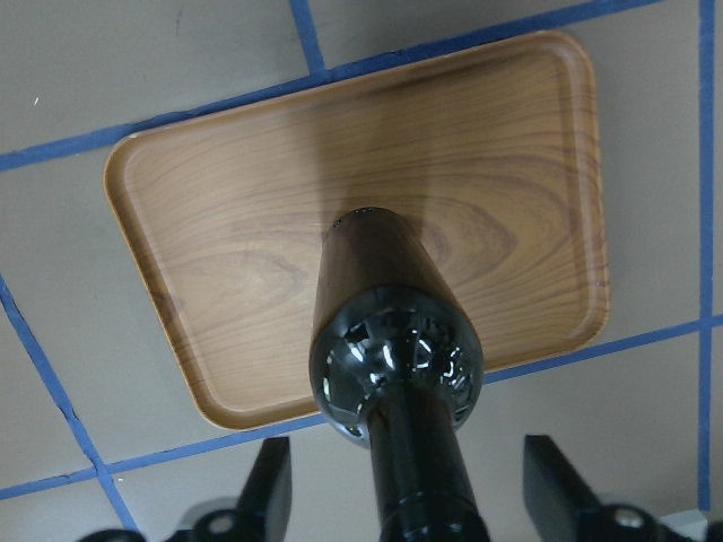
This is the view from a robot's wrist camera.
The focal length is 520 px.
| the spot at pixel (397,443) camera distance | 158mm |
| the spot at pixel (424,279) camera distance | 223mm |
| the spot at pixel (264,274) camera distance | 361mm |
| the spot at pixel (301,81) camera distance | 319mm |
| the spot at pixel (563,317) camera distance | 390mm |
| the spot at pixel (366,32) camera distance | 312mm |
